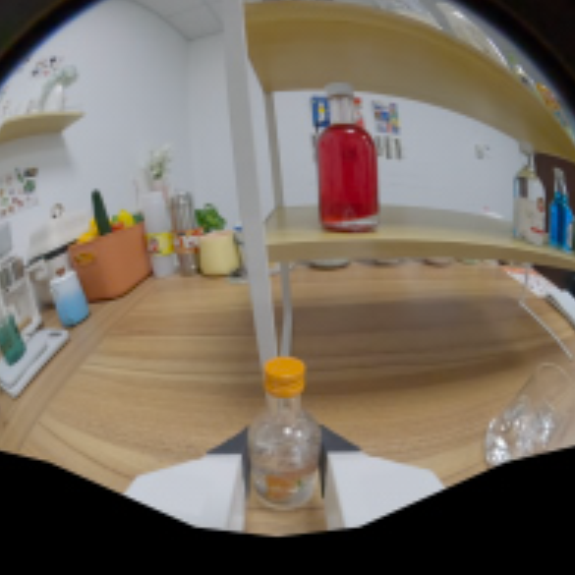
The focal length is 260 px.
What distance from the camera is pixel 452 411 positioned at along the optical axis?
7.38 inches

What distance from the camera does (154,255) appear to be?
0.577m

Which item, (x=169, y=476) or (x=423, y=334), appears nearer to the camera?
(x=169, y=476)

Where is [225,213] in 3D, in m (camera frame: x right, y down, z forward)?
(-0.481, -0.587, 1.935)

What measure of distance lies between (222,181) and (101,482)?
6.572 ft

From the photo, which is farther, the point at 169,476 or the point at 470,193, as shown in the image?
the point at 470,193

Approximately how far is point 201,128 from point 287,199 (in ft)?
2.979

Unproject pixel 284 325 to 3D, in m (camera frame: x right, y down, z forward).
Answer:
(-0.004, 0.052, 0.350)

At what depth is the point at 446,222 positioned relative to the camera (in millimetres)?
194

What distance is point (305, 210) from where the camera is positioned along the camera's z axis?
26.2 centimetres

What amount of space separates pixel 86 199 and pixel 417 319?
112.1 centimetres

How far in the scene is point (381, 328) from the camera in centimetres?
33.3

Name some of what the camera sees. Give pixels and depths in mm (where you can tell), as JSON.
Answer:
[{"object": "wooden counter", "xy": [169, 364], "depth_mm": 287}, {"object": "red jar", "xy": [346, 166], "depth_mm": 131}, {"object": "two-level shelf", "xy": [405, 237], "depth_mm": 134}, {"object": "small orange-capped bottle", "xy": [284, 443], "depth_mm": 91}, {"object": "empty glass", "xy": [532, 414]}, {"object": "terracotta pot", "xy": [113, 260], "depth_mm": 470}]

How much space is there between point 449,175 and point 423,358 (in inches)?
84.55

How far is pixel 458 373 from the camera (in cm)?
23.3

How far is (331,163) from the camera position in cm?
13.4

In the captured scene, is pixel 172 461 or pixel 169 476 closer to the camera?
pixel 169 476

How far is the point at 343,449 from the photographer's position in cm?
9.1
